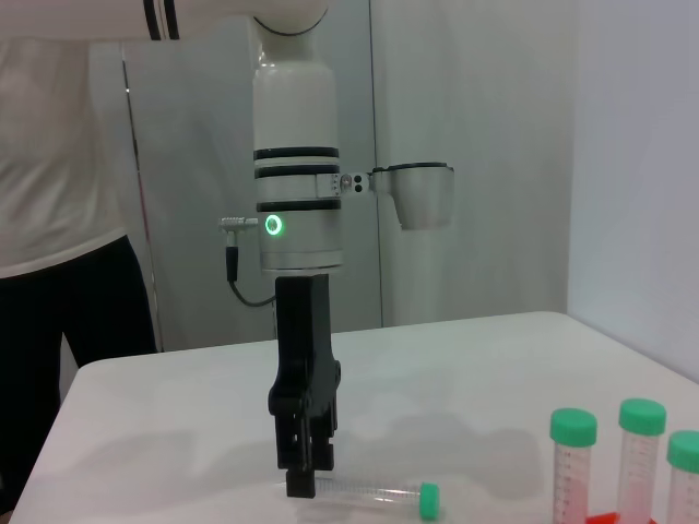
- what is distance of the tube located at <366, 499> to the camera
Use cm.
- It's 48.7 centimetres away.
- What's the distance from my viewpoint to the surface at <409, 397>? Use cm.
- Roughly 65.7 centimetres from the viewpoint.
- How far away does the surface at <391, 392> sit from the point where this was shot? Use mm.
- It's 669 millimetres away.
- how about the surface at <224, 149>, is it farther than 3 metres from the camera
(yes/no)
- No.
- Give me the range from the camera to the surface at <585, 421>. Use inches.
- About 12.9 inches.
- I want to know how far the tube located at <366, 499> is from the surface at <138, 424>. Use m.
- About 0.239 metres, straight-line.
